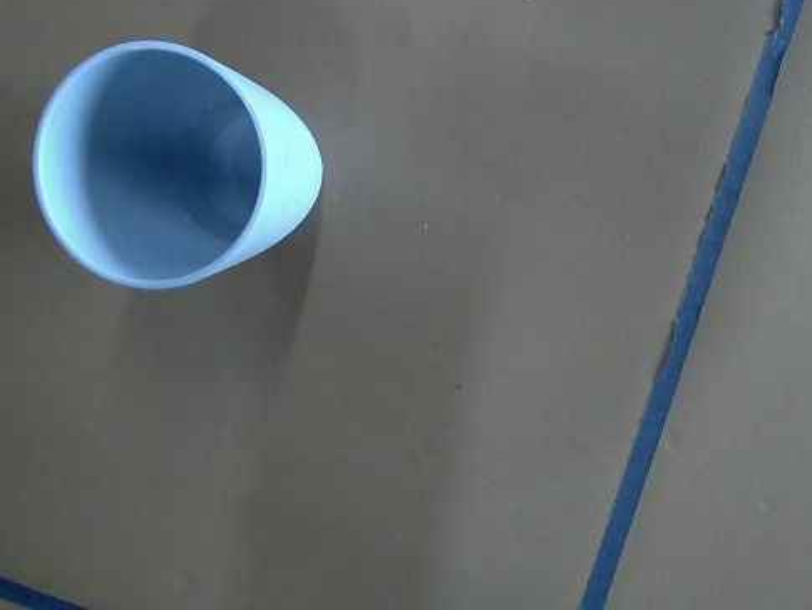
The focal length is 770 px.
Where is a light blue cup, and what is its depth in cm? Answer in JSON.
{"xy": [174, 166], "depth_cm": 32.6}
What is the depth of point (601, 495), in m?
0.345
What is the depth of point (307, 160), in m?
0.313
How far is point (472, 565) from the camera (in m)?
0.351
